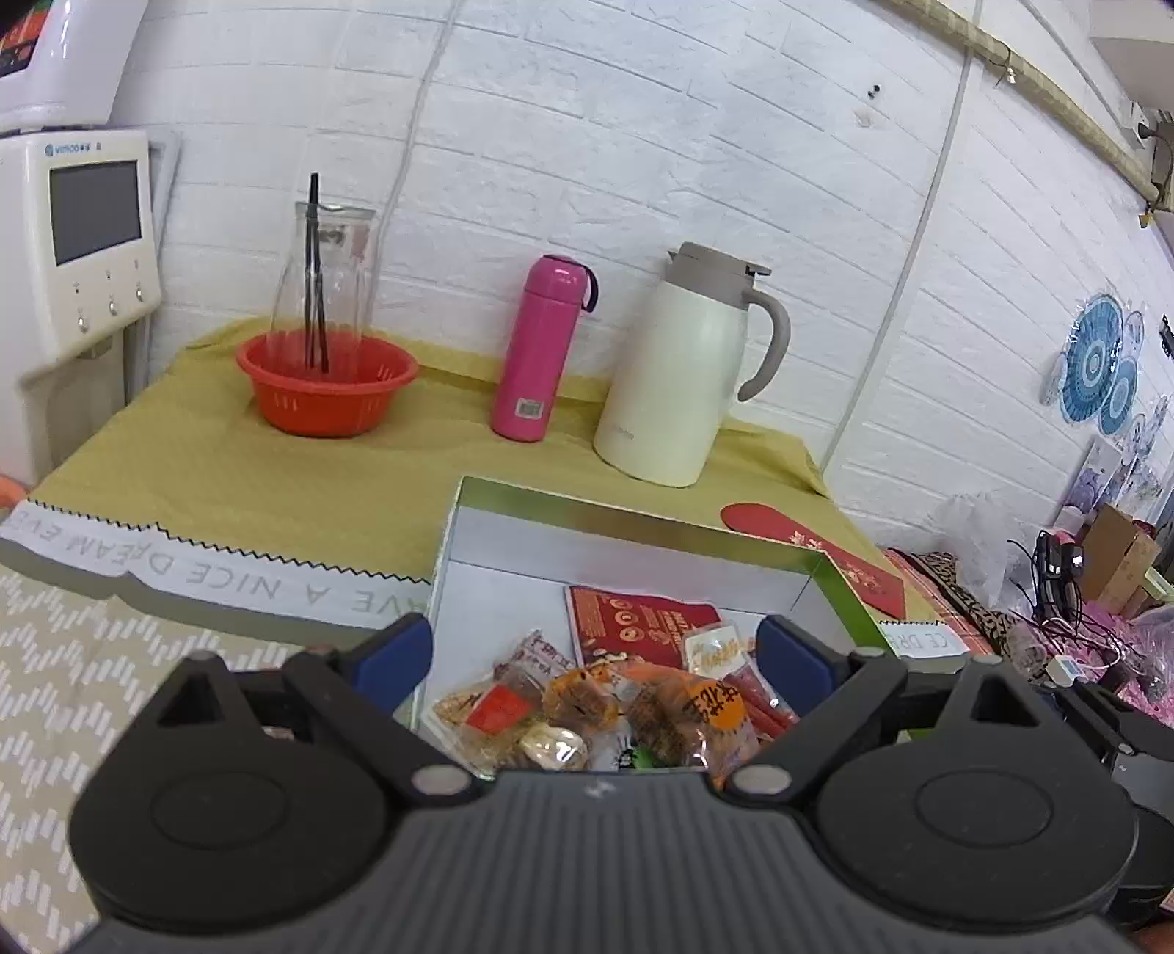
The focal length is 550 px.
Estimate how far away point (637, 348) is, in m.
0.58
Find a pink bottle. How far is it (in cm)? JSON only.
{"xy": [552, 299], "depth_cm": 53.0}
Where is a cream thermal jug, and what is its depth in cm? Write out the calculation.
Pixel: (674, 379)
Opposite edges: (629, 338), (751, 396)
Size in pixels = √((751 − 629)² + (396 − 338)²) = 135 px
Real size ≈ 14.6 cm
Depth = focal length × real size / size in pixels = 550 × 14.6 / 135 = 59.5 cm
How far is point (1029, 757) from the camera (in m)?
0.05
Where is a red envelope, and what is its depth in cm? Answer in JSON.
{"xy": [878, 588], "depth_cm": 52.9}
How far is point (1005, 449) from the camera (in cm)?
88.5
